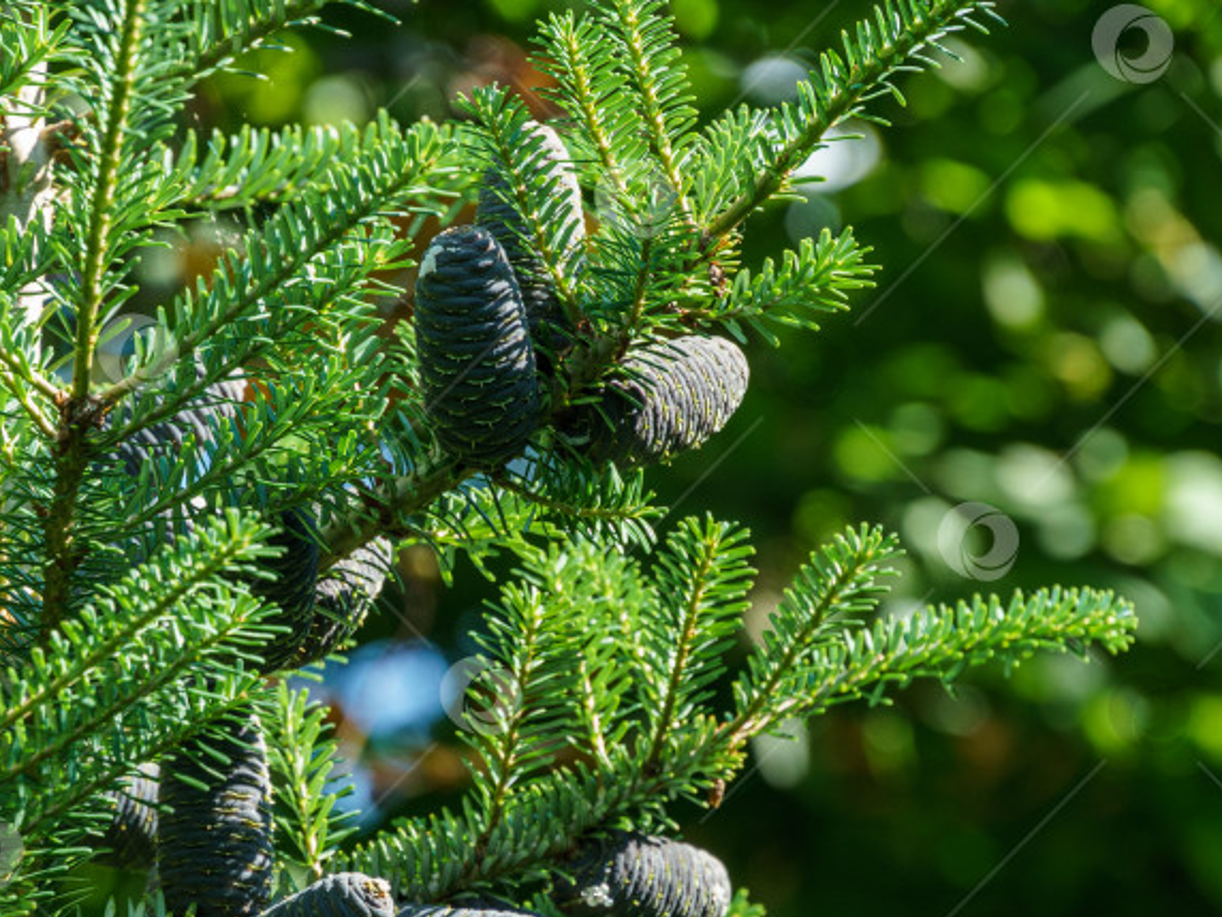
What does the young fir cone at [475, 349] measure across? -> 0.024 meters
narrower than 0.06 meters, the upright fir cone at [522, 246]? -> yes
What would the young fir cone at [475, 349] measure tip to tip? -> 0.051 meters
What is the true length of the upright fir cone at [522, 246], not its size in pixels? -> 0.054 meters
